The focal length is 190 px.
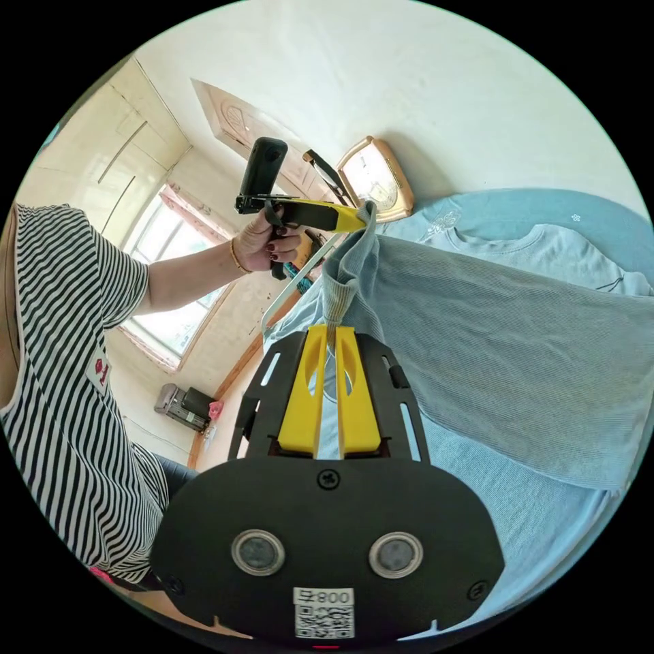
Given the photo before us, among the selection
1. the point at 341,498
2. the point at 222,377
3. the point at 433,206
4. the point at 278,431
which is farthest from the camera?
the point at 222,377

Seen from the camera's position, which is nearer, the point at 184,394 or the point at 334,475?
the point at 334,475

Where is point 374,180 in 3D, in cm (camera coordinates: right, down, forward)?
(21.4, -73.1, 74.3)

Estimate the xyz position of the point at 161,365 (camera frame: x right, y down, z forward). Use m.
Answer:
(-3.475, 0.691, 3.009)

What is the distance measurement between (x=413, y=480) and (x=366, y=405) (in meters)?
0.034

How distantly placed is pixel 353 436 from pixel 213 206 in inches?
145.18

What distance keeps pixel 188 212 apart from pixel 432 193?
359.4cm

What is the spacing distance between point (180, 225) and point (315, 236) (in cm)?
260.9

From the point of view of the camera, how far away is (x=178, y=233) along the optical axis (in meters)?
2.564

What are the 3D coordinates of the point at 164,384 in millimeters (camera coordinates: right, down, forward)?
(-3636, 1153, 3174)

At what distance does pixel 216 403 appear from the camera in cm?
318.7

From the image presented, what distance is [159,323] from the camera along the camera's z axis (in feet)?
9.676

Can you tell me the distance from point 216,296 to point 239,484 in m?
3.741

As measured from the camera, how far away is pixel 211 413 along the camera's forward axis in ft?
10.120

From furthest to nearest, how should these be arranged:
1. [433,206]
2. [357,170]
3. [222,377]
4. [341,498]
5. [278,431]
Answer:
[222,377]
[357,170]
[433,206]
[278,431]
[341,498]

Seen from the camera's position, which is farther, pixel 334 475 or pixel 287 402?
pixel 287 402

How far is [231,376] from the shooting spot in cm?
357.1

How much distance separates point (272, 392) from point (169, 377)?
15.433 feet

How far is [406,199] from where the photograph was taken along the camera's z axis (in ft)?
2.155

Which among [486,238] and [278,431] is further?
[486,238]

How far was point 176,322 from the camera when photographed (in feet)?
10.050

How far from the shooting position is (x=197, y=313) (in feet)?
10.369

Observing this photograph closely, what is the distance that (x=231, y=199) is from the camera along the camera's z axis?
95.46 inches
